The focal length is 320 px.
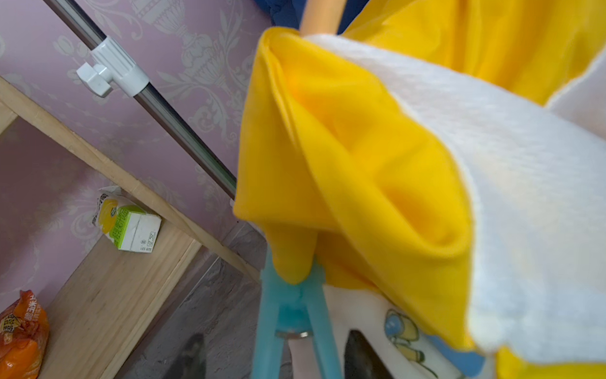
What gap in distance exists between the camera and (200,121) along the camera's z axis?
1.884 ft

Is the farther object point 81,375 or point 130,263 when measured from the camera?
point 130,263

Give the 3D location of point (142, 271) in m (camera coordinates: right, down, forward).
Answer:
(-0.197, 0.093, 0.389)

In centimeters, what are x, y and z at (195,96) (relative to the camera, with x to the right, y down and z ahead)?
(-19.2, -15.5, 55.2)

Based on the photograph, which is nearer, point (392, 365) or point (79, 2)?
point (392, 365)

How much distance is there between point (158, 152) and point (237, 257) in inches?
9.67

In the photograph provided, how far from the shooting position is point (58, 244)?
488mm

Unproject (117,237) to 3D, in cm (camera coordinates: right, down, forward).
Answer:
(-21.9, 5.3, 37.1)

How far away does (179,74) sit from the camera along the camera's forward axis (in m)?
0.522

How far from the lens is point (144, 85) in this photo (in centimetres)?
30.0

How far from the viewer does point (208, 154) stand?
37.7 cm

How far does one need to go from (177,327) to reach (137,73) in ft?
1.508

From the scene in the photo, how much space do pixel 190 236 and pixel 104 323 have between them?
138 millimetres

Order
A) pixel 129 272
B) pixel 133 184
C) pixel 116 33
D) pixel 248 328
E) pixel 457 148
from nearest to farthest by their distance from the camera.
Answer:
pixel 457 148 < pixel 133 184 < pixel 129 272 < pixel 116 33 < pixel 248 328

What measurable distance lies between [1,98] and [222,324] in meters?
0.445

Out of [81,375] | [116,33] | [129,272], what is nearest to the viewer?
[81,375]

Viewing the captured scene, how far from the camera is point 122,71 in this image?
28.5 cm

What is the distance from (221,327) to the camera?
0.557m

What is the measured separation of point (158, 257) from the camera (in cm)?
38.7

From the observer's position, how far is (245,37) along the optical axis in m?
0.577

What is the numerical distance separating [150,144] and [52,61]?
0.173m

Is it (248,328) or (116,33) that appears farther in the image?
(248,328)

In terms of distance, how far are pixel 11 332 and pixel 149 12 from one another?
0.430 m
